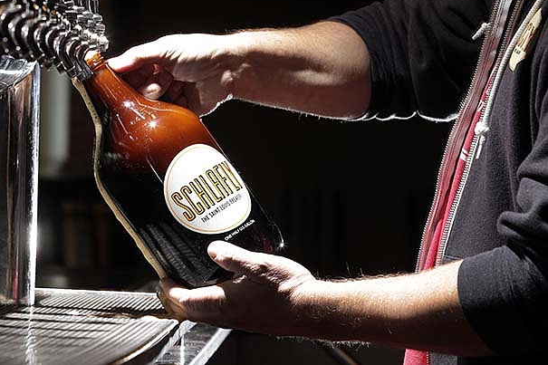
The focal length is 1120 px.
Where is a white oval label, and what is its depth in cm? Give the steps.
Location: (206, 191)
Edges: (177, 154), (235, 227)
Apparent size = √((235 − 177)² + (227 − 154)²) = 93 px
Real size ≈ 9.8 cm
Depth = focal length × real size ÷ apparent size = 1120 × 9.8 ÷ 93 = 118.0 cm
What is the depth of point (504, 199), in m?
1.22
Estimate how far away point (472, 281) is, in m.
1.13
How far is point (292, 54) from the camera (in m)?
1.52
